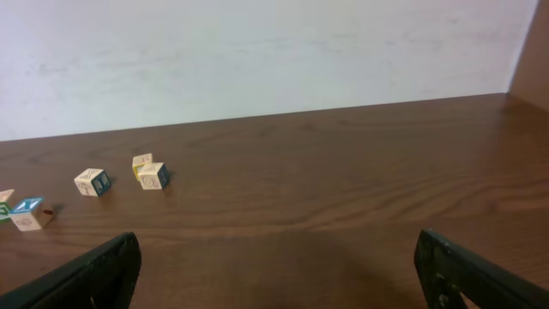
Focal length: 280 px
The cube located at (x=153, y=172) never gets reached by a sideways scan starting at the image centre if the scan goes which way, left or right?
right
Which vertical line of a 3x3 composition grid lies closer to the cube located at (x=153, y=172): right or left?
left
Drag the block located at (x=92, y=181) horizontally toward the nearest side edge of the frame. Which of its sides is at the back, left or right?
right
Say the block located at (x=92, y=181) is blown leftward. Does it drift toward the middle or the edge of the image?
the edge
